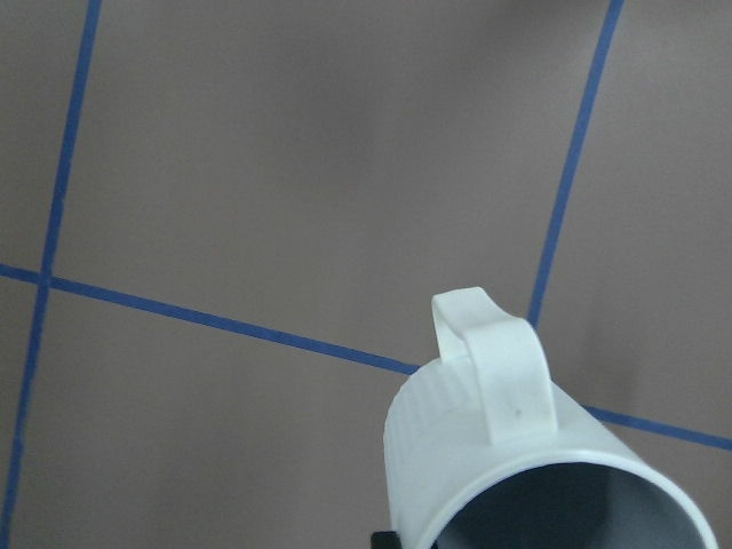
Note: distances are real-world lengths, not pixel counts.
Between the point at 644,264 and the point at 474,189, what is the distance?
156 mm

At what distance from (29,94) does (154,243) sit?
0.498 feet

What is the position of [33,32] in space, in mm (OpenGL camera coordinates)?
(-261, 193, -415)

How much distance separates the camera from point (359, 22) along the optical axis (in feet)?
1.370

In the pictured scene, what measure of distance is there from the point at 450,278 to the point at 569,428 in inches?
11.71

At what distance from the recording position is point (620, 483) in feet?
0.551

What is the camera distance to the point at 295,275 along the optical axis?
43.7cm

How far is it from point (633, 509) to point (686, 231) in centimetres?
34.6

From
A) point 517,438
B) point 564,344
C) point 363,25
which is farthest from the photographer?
point 564,344

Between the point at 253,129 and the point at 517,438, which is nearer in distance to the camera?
the point at 517,438

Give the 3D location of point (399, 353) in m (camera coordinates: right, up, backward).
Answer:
(0.028, -0.064, -0.445)

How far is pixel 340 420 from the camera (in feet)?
1.476

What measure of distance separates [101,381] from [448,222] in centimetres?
31.8

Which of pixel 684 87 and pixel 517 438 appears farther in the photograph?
pixel 684 87

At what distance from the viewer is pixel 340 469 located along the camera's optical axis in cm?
45.4

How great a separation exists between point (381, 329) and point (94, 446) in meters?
0.263

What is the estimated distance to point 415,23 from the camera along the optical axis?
41.8cm

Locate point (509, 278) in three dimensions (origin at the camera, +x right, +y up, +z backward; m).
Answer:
(0.118, -0.001, -0.440)

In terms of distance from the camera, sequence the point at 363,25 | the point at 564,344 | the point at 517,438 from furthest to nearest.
the point at 564,344 > the point at 363,25 > the point at 517,438

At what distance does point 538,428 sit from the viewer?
0.139 metres

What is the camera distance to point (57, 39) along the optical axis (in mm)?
416

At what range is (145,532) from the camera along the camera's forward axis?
1.502 ft
